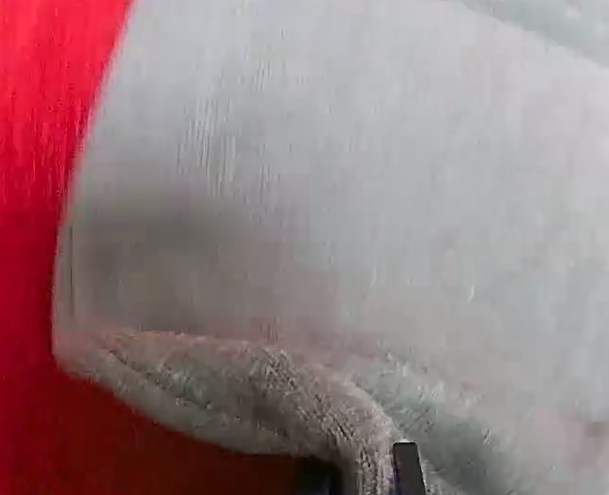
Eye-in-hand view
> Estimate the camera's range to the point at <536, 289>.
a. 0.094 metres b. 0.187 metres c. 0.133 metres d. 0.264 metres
b.
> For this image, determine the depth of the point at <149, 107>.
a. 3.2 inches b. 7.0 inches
b.
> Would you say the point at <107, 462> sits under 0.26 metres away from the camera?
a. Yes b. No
a.
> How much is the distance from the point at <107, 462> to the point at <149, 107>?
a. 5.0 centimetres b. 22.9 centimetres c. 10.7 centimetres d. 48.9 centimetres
c.
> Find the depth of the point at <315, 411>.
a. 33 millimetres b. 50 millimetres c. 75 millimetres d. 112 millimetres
d.
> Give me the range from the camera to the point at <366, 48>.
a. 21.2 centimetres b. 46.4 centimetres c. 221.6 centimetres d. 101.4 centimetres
a.
